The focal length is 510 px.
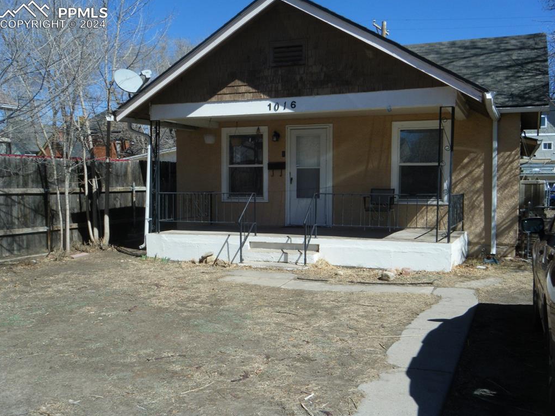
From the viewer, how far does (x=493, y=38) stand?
11866mm

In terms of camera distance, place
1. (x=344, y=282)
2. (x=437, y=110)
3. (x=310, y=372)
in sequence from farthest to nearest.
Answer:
(x=437, y=110) > (x=344, y=282) > (x=310, y=372)

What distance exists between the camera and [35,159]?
9886 mm

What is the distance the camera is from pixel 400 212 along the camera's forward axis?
10.6 m

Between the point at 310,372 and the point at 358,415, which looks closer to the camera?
the point at 358,415

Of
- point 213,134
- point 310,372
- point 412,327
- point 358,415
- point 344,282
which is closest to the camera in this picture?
point 358,415

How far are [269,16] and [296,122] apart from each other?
244cm

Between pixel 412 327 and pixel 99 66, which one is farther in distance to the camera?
pixel 99 66

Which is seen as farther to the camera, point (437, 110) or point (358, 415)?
point (437, 110)

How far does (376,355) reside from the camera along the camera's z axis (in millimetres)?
4868

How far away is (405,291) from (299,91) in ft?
13.2

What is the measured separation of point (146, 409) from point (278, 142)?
821cm

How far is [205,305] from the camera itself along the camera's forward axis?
678 cm

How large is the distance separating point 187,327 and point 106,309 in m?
1.44

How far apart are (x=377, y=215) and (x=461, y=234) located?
177 centimetres

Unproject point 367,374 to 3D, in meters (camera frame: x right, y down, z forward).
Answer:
(0.77, 1.43, 4.44)

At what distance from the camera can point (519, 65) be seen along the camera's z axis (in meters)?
10.4

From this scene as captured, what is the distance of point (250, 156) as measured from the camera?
11807mm

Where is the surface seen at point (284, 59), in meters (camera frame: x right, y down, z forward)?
(0.14, -2.71, 9.38)

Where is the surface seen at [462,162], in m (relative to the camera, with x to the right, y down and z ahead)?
(3.65, -0.90, 10.15)

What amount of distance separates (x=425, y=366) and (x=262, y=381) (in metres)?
1.49

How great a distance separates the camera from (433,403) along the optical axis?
3.86m

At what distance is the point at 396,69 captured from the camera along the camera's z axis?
339 inches
